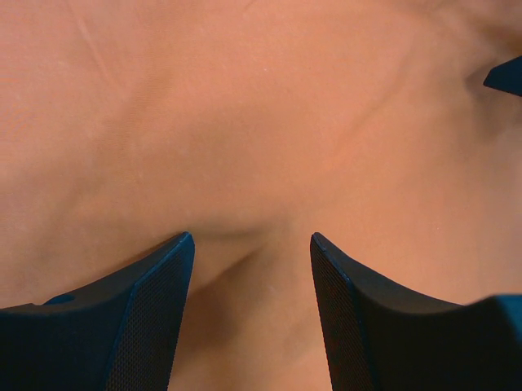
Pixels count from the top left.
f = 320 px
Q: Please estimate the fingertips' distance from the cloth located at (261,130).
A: 0.062 meters
